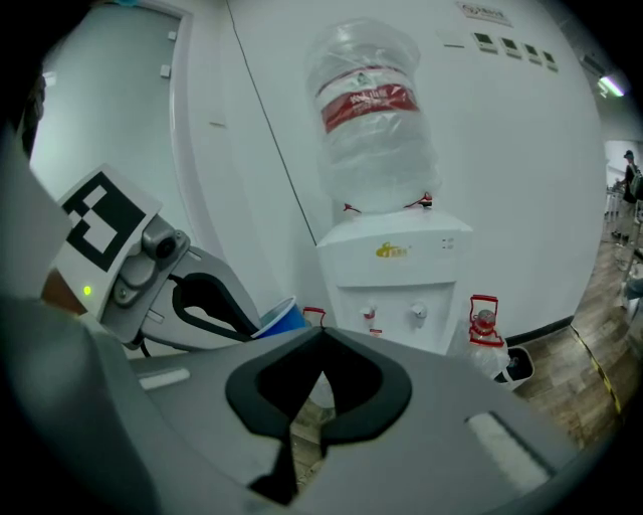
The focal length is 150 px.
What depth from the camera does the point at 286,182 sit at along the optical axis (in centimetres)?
55.8

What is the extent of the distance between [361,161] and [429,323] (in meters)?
0.395

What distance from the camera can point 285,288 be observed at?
78.3 centimetres

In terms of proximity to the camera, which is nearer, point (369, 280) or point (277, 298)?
point (369, 280)

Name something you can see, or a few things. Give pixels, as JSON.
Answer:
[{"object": "white water dispenser", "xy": [397, 273]}, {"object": "white wall", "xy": [522, 152]}]

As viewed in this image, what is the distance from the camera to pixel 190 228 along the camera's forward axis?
1.531 feet

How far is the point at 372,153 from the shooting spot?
0.236 metres

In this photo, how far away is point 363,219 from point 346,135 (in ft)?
0.598

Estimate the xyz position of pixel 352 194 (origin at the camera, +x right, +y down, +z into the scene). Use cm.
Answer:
(6.4, -13.6, 32.7)

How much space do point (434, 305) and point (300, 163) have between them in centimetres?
60.2

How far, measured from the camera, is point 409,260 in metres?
0.247

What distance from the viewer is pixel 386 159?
23.7 centimetres

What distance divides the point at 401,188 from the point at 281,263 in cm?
60.4

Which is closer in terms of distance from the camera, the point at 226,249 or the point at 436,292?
the point at 436,292

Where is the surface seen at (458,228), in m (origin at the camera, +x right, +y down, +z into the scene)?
(0.223, -0.043, 0.200)

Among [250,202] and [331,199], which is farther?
[250,202]

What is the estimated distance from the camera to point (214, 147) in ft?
1.628

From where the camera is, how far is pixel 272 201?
0.612m
